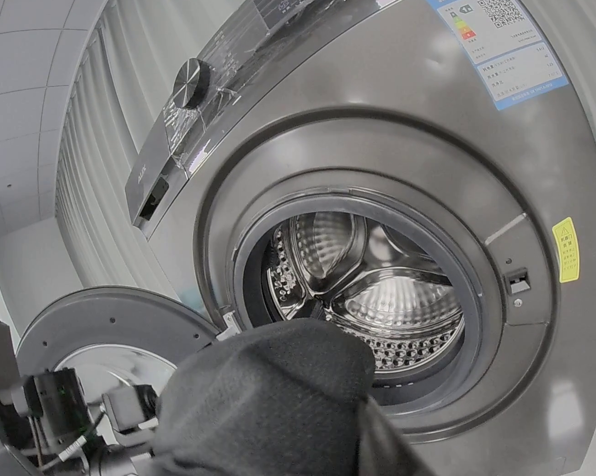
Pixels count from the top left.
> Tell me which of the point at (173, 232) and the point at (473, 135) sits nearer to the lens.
the point at (473, 135)
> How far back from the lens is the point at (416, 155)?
173 millimeters
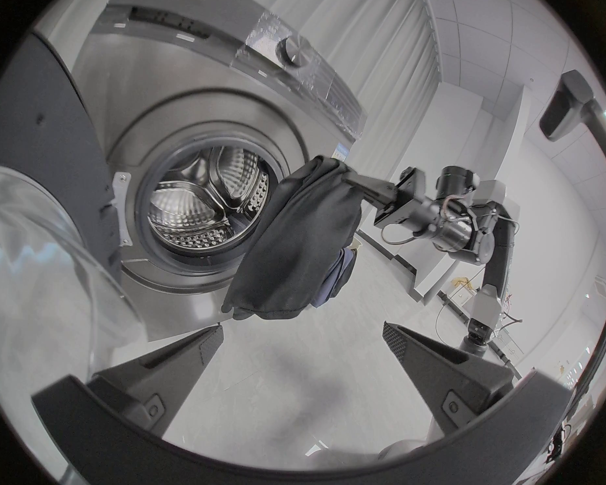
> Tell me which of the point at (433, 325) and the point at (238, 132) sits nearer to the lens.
the point at (238, 132)
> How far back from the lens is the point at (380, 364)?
745 millimeters
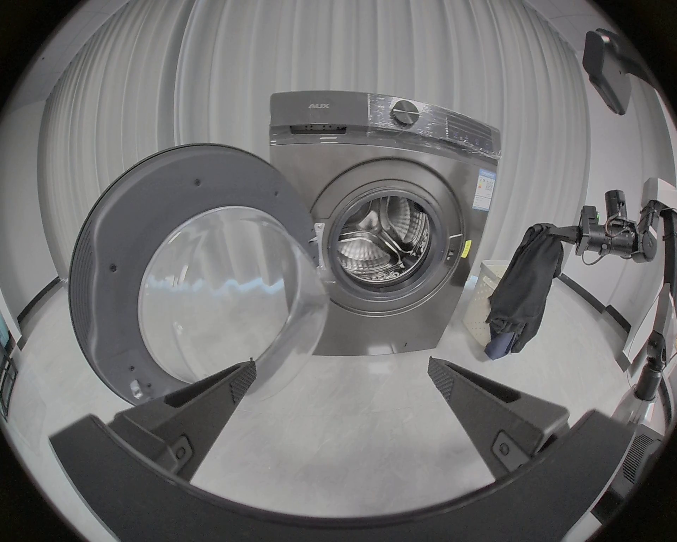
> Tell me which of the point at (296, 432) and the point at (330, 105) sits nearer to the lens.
the point at (330, 105)
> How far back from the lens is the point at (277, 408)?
508 millimeters
